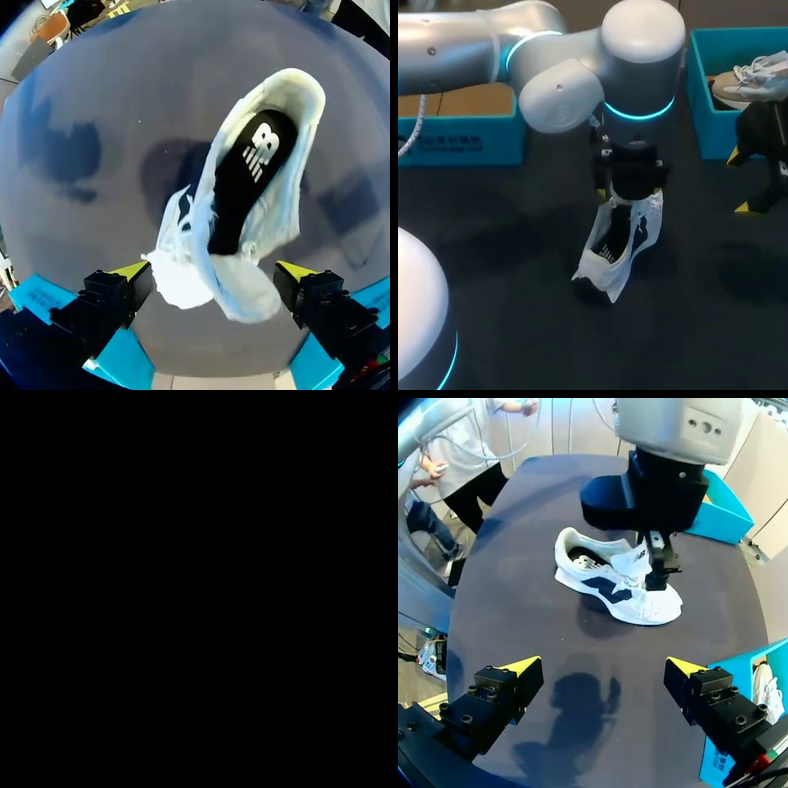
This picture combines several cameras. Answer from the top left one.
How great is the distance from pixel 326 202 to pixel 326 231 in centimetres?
4.8

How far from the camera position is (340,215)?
0.644ft

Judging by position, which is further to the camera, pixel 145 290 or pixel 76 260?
pixel 76 260

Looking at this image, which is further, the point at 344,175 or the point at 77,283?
the point at 77,283

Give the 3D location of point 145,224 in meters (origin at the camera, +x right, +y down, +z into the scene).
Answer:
(-0.070, 0.041, 0.233)

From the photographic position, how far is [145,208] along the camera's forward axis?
0.755 feet

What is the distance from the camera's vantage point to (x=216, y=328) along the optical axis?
0.812 feet

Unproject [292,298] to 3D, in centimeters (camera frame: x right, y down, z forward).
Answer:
(5.0, 5.6, 6.9)

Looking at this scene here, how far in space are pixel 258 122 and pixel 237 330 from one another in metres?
0.35

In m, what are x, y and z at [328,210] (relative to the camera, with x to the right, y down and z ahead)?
(0.197, 0.022, 0.198)

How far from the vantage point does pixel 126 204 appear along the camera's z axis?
233 millimetres

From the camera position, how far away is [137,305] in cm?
8.0

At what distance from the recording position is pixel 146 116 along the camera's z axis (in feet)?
0.70

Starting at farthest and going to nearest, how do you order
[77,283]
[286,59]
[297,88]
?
[77,283] > [286,59] > [297,88]

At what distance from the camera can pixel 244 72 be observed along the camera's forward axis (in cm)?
19.0

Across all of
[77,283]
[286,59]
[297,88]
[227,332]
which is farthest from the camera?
[77,283]

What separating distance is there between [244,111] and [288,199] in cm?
7.8

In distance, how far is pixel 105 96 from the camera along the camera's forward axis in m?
0.22

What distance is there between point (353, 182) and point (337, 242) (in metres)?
0.10

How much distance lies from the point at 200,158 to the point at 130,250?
0.17 metres

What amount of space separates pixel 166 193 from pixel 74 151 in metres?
0.18

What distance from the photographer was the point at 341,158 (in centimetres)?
18.6

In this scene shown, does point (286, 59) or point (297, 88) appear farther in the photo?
point (286, 59)
